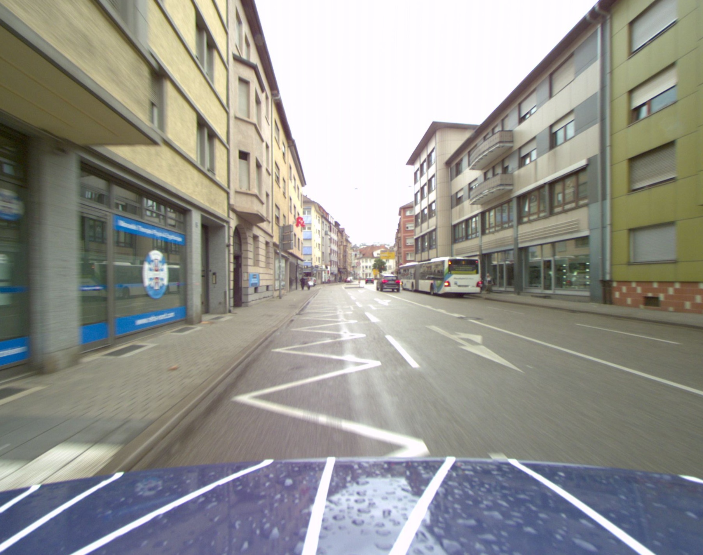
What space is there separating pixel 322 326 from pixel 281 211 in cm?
1835

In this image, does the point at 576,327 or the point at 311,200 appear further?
the point at 311,200

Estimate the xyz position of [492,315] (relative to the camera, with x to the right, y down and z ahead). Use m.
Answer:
(5.41, 1.49, 14.11)

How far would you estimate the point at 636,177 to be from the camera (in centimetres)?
1597

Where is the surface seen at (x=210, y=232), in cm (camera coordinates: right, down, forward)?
(-551, -172, 1329)

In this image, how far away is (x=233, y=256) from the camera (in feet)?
46.7

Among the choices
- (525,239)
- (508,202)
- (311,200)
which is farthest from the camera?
(311,200)

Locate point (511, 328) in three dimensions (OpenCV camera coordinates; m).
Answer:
(4.62, 1.50, 10.67)

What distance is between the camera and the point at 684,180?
1361cm

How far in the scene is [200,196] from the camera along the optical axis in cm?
1082

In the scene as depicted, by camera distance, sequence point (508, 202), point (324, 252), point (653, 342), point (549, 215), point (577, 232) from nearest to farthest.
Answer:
point (653, 342) < point (577, 232) < point (549, 215) < point (508, 202) < point (324, 252)

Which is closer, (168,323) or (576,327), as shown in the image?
(168,323)

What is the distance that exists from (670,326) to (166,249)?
1549 cm

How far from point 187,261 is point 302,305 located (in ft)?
31.4

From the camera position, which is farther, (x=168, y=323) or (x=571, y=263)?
(x=571, y=263)

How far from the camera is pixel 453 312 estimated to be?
14.8m

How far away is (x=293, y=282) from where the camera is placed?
118 feet

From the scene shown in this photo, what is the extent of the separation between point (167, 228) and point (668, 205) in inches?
697

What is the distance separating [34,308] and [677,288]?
18921 mm

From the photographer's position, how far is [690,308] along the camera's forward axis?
44.2ft

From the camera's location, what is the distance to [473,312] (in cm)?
1519

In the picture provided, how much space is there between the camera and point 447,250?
39.1m

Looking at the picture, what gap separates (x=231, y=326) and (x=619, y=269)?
1679cm
